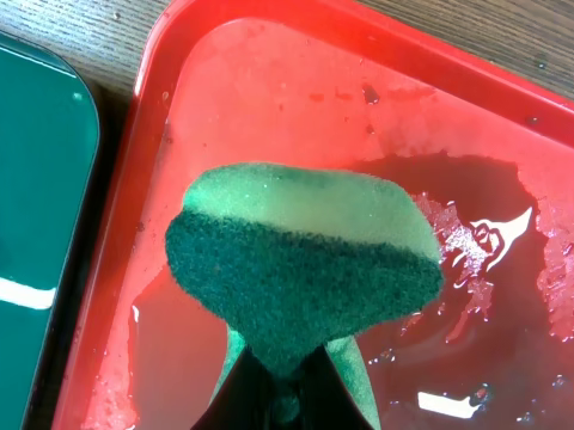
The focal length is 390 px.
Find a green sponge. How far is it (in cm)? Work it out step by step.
Position in the image: (298, 269)
Edges: (274, 377), (327, 169)
Size in pixels = sqrt((327 - 274)^2 + (377 - 169)^2) = 215 px
Physical size: about 4.3 cm
Depth = focal length * physical size / size in pixels = 390 * 4.3 / 215 = 7.8 cm
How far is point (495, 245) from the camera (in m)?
0.211
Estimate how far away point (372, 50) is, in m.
0.169
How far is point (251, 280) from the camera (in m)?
0.073
